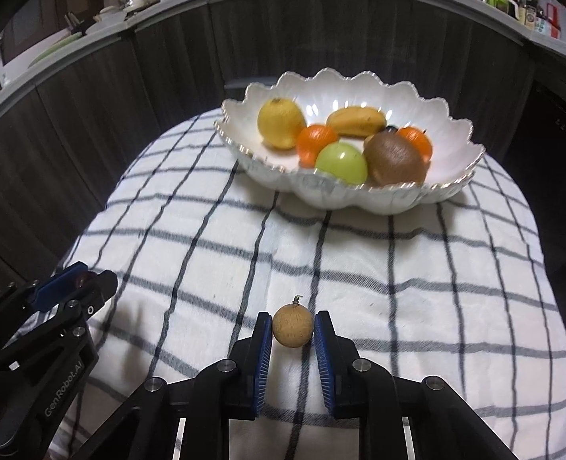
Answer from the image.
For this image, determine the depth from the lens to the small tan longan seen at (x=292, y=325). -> Around 0.108 m
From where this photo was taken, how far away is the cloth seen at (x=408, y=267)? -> Around 0.178 m
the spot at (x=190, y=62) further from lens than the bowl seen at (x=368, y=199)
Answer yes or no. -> Yes
